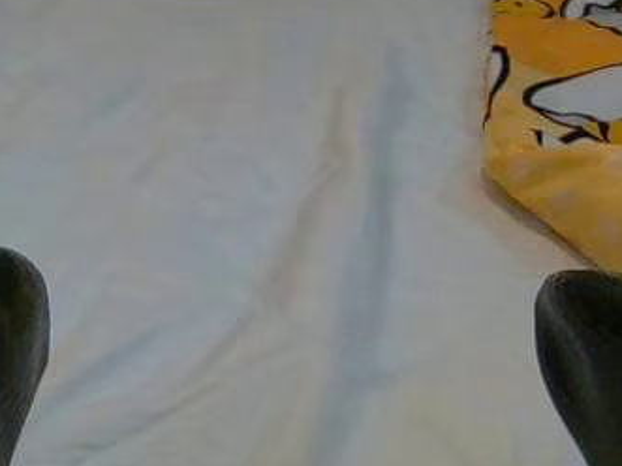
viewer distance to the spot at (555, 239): 0.359 metres
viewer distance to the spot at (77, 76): 0.495 metres
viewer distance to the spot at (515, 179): 0.368 metres
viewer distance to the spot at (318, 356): 0.288 metres
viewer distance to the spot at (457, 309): 0.315 metres
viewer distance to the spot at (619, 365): 0.087 metres
